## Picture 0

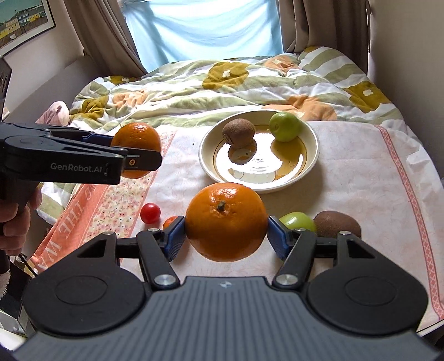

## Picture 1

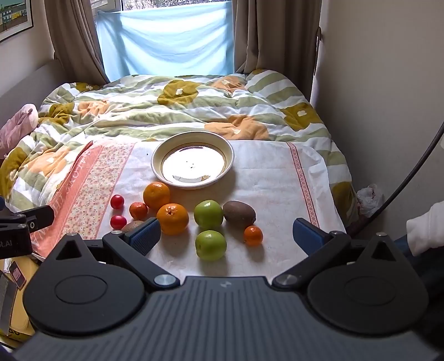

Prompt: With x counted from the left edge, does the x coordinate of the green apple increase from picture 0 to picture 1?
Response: no

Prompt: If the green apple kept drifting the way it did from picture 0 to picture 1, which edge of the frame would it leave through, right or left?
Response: left

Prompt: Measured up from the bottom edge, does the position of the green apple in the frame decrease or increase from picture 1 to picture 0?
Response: increase

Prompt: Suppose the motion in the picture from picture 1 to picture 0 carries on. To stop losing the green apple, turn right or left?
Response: right

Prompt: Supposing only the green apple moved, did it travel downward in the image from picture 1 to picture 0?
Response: no

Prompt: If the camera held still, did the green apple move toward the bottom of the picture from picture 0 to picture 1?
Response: yes

